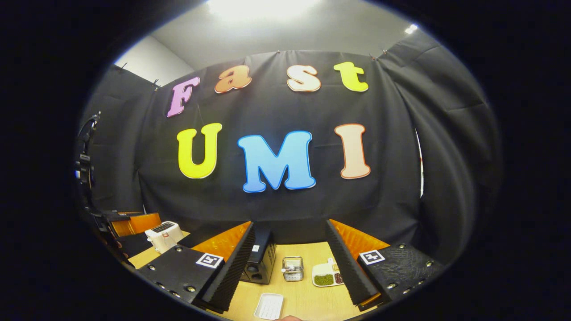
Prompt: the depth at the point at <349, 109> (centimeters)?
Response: 60.4 cm

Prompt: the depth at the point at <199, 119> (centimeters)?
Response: 63.4 cm

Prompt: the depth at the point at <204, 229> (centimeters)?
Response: 47.8 cm

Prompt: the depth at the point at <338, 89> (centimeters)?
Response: 61.3 cm

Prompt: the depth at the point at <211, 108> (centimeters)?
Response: 63.5 cm

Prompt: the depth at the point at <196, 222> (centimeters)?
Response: 60.8 cm

